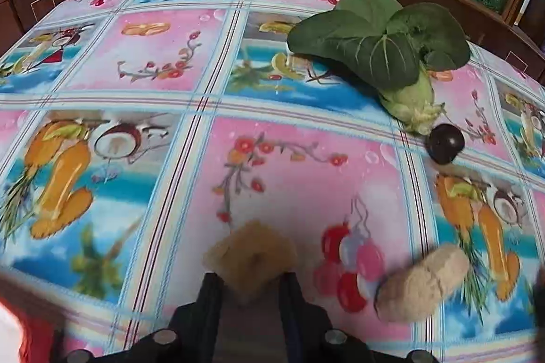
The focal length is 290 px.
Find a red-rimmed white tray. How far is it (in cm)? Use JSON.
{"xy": [31, 329], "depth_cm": 8.5}
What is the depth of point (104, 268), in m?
0.129
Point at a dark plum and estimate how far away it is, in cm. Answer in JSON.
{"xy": [446, 144], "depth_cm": 15.6}
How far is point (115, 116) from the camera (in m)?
0.179
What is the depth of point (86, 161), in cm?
16.0
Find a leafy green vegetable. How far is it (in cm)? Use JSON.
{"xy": [385, 47], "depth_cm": 15.6}
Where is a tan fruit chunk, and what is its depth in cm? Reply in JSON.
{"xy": [252, 254], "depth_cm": 11.9}
